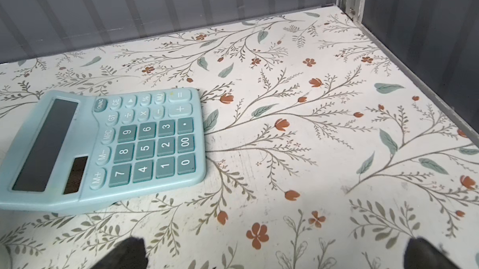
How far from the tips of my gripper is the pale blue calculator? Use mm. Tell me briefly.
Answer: The separation between the fingertips and the pale blue calculator measures 206 millimetres.
